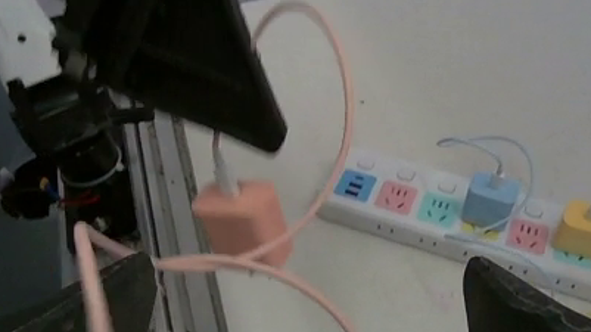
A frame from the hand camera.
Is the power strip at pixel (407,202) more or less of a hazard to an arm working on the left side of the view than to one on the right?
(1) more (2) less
2

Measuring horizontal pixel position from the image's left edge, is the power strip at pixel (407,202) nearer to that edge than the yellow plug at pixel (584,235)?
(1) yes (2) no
1

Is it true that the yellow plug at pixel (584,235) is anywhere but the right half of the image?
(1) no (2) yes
1

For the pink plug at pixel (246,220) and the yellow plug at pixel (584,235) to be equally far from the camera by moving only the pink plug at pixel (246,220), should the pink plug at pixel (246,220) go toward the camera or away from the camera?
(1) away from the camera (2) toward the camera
1

